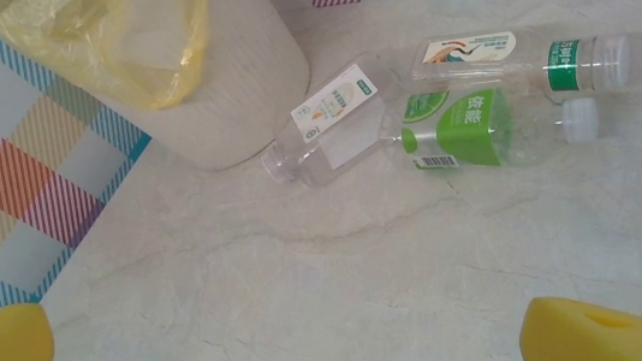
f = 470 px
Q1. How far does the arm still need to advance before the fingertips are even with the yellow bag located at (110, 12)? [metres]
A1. About 0.351 metres

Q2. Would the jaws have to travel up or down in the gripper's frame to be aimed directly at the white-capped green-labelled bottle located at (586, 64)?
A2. Down

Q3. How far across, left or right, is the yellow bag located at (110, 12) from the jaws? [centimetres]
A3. Left: 14.9 centimetres

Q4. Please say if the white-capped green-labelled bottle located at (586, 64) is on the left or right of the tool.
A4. Right

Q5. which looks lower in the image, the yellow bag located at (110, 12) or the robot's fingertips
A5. The robot's fingertips

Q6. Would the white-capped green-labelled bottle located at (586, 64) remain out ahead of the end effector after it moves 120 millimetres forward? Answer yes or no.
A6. Yes

